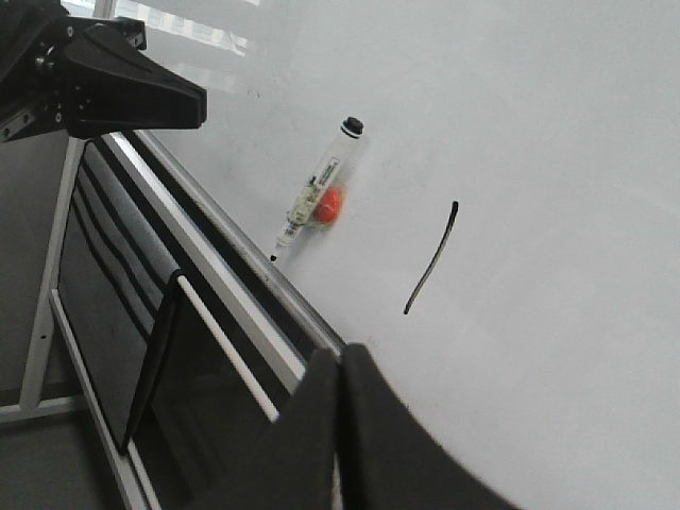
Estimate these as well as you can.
I need to know: is point <541, 327> over 11 cm from the camera?
yep
I need to know: is point <440, 354> over 13 cm from the camera?
yep
I need to know: is point <51, 324> over 71 cm from the camera?
yep
I need to know: is point <623, 194> over 30 cm from the camera?
nope
I need to know: is point <519, 37> over 60 cm from the camera?
nope
I need to know: is point <323, 185> over 30 cm from the camera?
yep
Estimate the distance that separates point <623, 194> and point <323, 185>. In cm, please.
19.5
